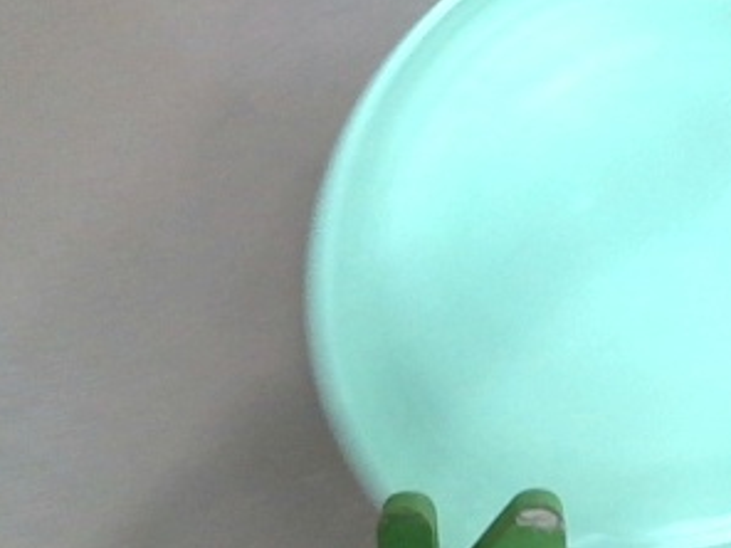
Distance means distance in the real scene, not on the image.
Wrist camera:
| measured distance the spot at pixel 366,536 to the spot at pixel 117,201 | 11.9 cm |
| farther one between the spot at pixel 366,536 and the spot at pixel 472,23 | The spot at pixel 366,536 |
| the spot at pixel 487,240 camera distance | 25.9 cm |
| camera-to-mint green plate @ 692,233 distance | 25.3 cm |
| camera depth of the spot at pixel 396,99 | 23.7 cm |
